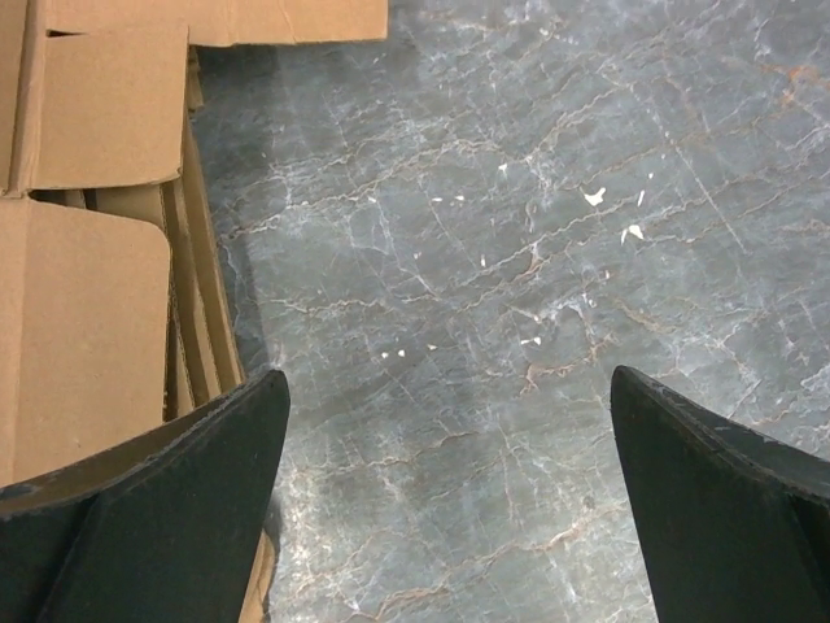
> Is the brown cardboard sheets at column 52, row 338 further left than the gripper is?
yes
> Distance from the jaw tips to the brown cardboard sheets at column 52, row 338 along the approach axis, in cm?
3.4 centimeters
